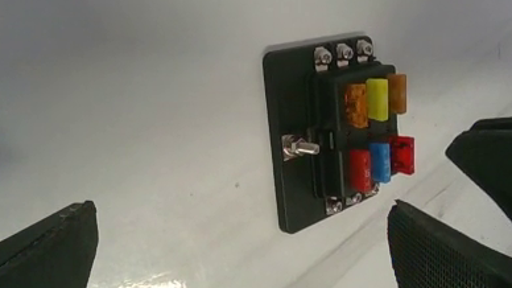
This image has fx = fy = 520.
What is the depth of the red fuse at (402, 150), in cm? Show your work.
Actual size ≈ 1.7 cm
Endpoints: (402, 136), (402, 173)
Size in pixels = 173 − 136 = 37 px
Depth = focal length × actual size / size in pixels = 520 × 1.7 / 37 = 23.9 cm
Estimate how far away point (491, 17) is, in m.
0.328
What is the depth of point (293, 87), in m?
0.219
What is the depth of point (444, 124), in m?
0.308
